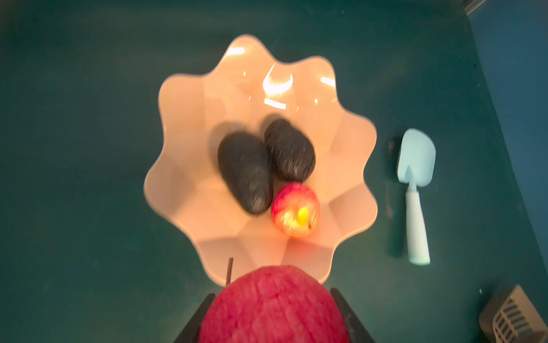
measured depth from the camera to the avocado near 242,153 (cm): 19.4
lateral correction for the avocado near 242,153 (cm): left by 3.0
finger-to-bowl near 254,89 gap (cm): 19.7
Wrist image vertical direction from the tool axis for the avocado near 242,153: up
